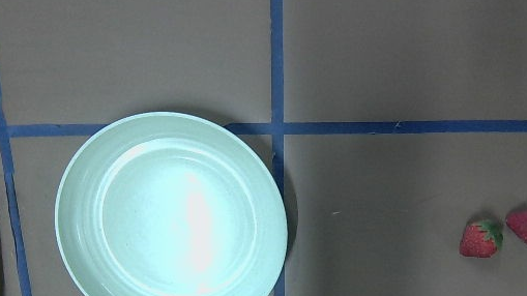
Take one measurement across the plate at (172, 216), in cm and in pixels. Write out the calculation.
Physical size ≈ 19.6 cm
Opposite edges: (55, 210), (286, 237)
Size in the image = √((286 - 55)² + (237 - 210)²) = 233 px
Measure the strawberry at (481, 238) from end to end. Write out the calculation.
Physical size ≈ 3.1 cm
Opposite edges: (462, 238), (502, 238)
Size in the image = 502 - 462 = 40 px
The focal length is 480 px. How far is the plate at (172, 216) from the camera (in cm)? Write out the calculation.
Depth = focal length · physical size / size in the image = 480 · 19.6 / 233 = 40.4 cm
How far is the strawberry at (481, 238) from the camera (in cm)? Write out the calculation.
Depth = focal length · physical size / size in the image = 480 · 3.1 / 40 = 37.2 cm
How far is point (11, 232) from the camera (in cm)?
43.8
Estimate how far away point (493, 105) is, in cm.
39.3
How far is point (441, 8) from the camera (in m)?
0.377
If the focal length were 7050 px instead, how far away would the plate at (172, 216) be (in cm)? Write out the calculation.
Depth = focal length · physical size / size in the image = 7050 · 19.6 / 233 = 593.0 cm
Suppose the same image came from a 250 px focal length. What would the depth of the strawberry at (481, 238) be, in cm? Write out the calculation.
Depth = focal length · physical size / size in the image = 250 · 3.1 / 40 = 19.4 cm
